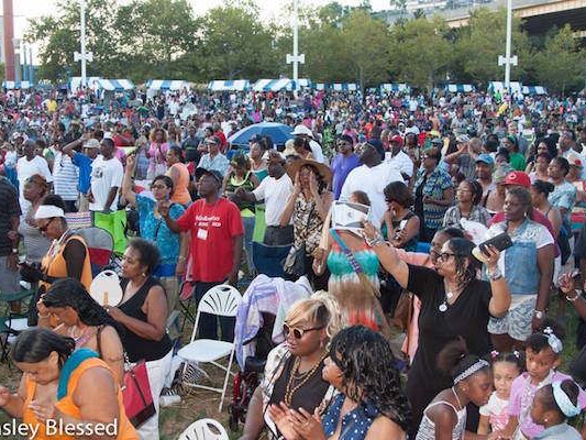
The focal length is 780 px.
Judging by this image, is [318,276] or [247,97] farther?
[247,97]

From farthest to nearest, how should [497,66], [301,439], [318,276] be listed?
[497,66] → [318,276] → [301,439]

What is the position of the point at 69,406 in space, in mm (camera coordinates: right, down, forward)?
(-902, 753, 3142)

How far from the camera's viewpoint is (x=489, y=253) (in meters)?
3.70

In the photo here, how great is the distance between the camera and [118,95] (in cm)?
4326

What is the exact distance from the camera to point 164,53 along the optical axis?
58.8 m

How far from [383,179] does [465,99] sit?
36.3m

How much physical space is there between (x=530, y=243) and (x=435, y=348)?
4.73 ft

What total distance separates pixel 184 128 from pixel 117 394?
1872cm

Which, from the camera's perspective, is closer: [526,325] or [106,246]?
[526,325]

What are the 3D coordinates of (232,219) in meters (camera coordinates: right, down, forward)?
(-0.50, 0.00, 6.38)

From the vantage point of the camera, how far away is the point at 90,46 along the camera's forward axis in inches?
2317

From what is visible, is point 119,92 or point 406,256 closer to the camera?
point 406,256

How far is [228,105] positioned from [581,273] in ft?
114

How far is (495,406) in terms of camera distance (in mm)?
4021

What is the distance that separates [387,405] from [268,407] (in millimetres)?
630

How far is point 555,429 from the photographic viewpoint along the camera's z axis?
3.51 m

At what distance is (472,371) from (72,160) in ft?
26.1

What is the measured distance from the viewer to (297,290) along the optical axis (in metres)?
5.09

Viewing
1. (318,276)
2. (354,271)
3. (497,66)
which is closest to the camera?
(354,271)

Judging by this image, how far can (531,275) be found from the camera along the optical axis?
5.09m

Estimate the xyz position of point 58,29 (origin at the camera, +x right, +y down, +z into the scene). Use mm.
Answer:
(-18287, -14895, 60692)

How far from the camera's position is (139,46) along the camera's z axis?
59786mm
